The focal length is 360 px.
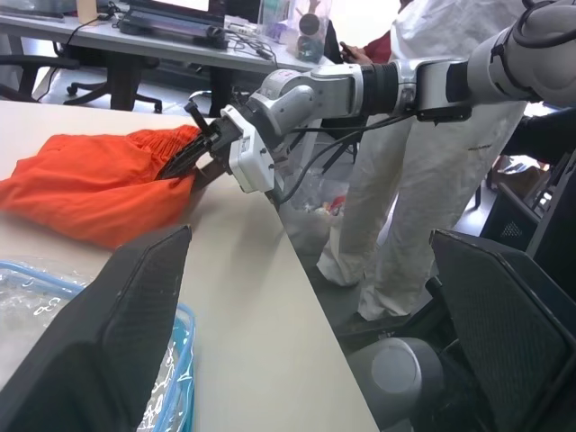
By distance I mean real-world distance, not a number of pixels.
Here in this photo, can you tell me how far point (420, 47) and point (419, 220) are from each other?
421 mm

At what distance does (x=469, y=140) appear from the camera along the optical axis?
83.0 centimetres

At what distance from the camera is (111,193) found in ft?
1.137

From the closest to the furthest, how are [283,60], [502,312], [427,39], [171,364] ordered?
[502,312]
[171,364]
[427,39]
[283,60]

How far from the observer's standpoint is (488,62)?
0.340 meters

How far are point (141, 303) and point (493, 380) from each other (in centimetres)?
7.2

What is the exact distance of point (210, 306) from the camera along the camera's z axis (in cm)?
31.9

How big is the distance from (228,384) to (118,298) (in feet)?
0.752

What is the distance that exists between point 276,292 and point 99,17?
1.236 metres

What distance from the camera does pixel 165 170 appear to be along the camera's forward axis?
0.385 m

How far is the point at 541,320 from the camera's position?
0.062m

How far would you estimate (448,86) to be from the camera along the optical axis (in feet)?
1.254

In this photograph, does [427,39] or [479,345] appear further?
[427,39]

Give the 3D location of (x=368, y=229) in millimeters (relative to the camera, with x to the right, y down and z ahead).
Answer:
(242, 34, 1062)

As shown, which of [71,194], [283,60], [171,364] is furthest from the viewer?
[283,60]

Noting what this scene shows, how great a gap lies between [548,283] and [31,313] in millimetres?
303

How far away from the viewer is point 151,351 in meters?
0.074

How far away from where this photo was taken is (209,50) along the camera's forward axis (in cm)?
111.2

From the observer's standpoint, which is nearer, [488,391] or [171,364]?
[488,391]

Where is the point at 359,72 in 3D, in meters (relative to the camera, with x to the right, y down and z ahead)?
(0.081, -0.163, 0.396)

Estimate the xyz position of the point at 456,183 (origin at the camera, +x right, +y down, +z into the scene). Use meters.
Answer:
(0.420, -0.086, 0.875)

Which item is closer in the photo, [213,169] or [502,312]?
[502,312]

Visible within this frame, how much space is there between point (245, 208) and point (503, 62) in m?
0.313
